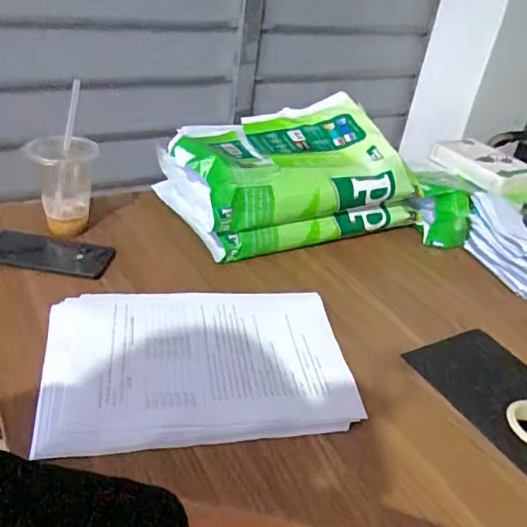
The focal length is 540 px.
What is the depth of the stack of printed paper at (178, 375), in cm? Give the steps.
Endpoints: (37, 394), (352, 373)
Real size ≈ 34.1 cm
Size in pixels = √((352 - 37)² + (394 - 373)²) = 316 px
Depth = focal length · real size / size in pixels = 540 · 34.1 / 316 = 58.3 cm
